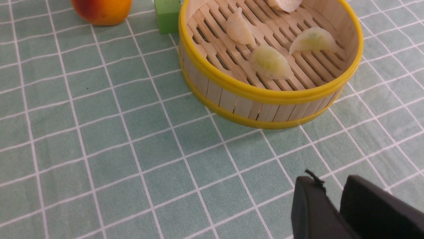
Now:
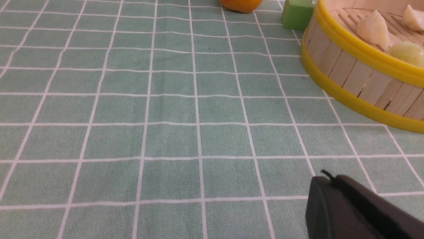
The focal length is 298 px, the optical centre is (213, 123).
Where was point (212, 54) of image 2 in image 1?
[92, 96]
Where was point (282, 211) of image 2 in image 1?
out of view
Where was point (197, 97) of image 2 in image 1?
[86, 157]
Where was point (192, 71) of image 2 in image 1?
[75, 126]
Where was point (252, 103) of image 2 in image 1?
[142, 145]
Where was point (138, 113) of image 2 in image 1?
[32, 198]
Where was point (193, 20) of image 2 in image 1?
[62, 53]
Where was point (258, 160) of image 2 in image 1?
[156, 210]
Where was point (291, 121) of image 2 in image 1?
[180, 155]
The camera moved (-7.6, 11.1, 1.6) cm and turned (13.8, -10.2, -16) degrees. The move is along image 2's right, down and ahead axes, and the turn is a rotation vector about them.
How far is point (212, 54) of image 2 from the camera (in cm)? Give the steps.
Same point in image 1: (92, 96)
Lens distortion: small
Without the rotation = (92, 96) rotated by (-13.8, 10.2, 16) degrees = (152, 143)
Shift in y = 143 - 54 = 89 px
Pixels from centre = 143 - 123 = 20 px
Depth = (focal length * move down - pixels from centre * move ahead) / shift = (298 * 11.1 - 20 * 1.6) / 89 = (3307.8 - 32) / 89 = 3275.8 / 89 = 36.8 cm
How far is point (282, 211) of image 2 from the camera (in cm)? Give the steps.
Same point in image 1: out of view, so can't triangulate
Depth by eye: about 22.9 cm
